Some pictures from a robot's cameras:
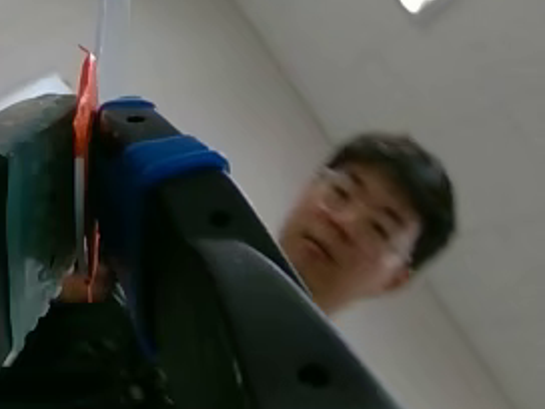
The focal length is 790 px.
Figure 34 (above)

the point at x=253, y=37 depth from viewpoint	8.2 ft.
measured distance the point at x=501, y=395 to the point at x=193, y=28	5.0 ft.
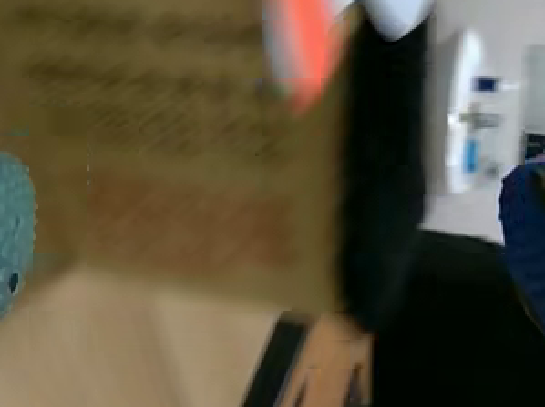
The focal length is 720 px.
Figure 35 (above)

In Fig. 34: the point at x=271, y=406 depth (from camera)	0.2 ft.
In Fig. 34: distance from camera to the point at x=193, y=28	8.0 ft.
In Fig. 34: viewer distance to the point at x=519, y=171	6.7 ft.
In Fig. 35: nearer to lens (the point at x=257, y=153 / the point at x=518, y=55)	The point at x=257, y=153.
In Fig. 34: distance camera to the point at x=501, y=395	8.8 ft.
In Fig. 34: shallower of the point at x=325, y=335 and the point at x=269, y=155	The point at x=325, y=335.
